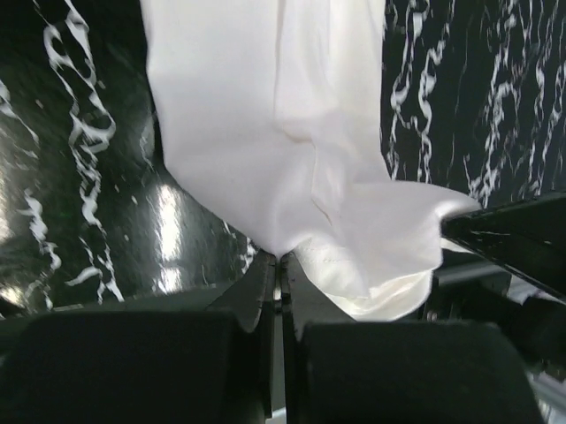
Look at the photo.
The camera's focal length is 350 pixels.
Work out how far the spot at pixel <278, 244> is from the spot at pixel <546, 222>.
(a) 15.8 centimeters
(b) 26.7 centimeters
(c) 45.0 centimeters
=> a
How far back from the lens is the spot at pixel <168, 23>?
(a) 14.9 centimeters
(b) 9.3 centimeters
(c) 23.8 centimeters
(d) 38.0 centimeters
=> c
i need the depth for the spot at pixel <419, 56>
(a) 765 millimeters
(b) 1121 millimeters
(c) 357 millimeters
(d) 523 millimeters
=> c
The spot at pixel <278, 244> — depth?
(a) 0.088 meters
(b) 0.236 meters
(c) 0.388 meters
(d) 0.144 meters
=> d
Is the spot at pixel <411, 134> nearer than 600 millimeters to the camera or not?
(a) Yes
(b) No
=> a
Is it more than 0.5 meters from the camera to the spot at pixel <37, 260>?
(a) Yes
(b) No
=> b
